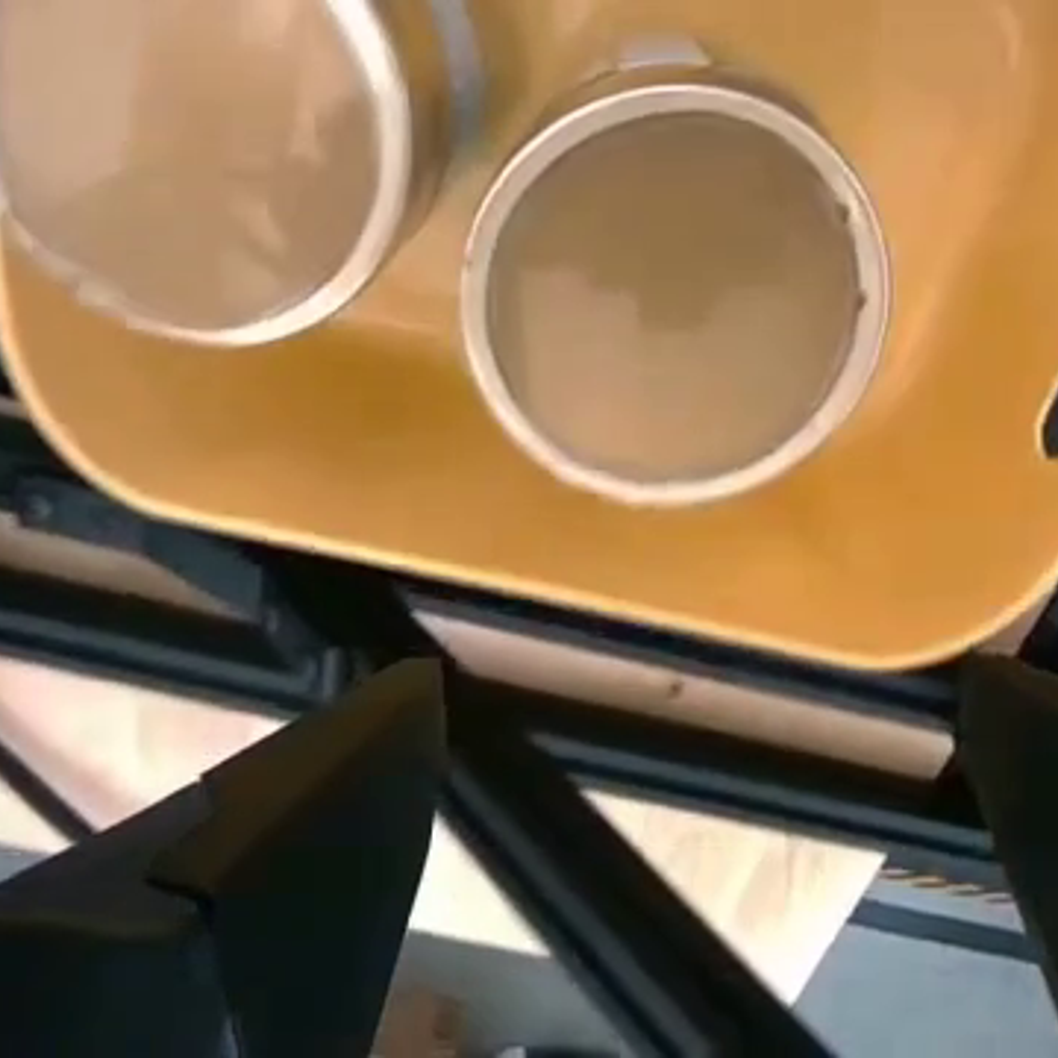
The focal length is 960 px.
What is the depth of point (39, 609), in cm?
30.7
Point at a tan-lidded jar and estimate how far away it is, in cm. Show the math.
Position in the image: (677, 265)
Endpoints: (529, 453), (818, 132)
Span in pixels = sqrt((818 - 529)^2 + (453 - 132)^2) = 432 px
Real span: about 6.4 cm
Depth = focal length * real span / span in pixels = 960 * 6.4 / 432 = 14.2 cm
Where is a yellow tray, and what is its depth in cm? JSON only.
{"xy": [1050, 127], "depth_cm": 20.7}
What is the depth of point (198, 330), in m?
0.146
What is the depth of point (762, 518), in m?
0.241
